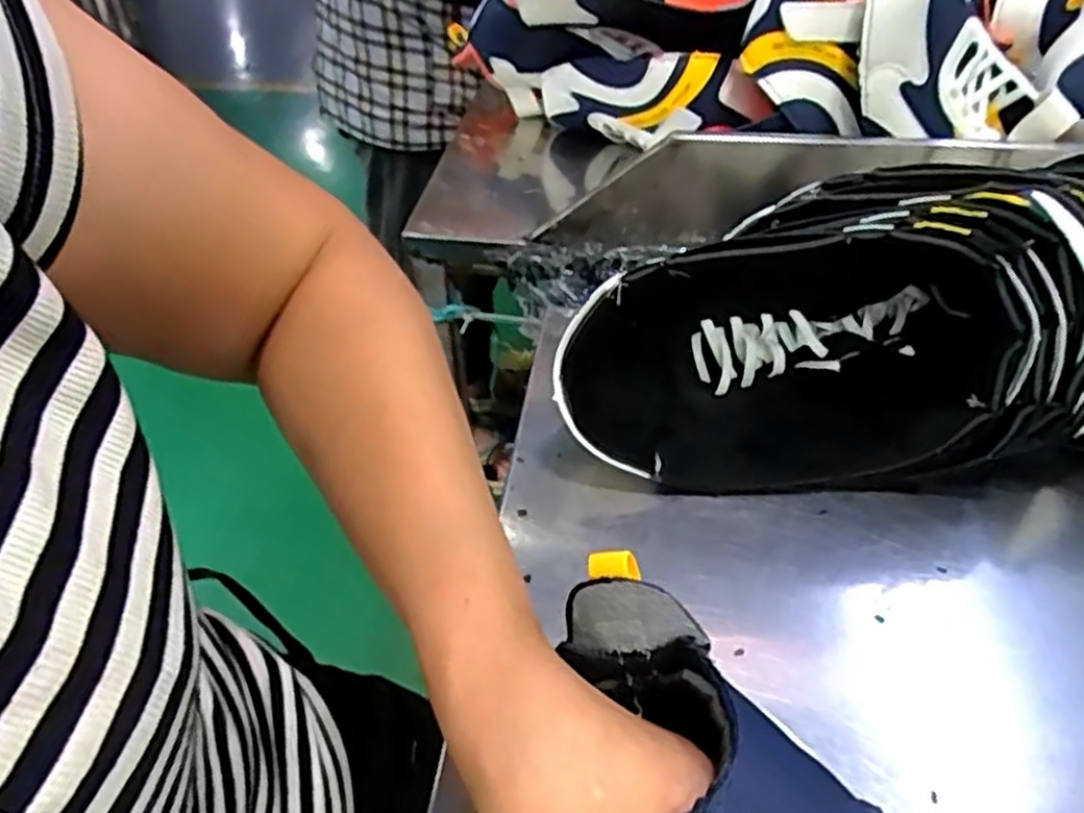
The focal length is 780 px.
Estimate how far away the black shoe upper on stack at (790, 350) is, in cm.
42.8
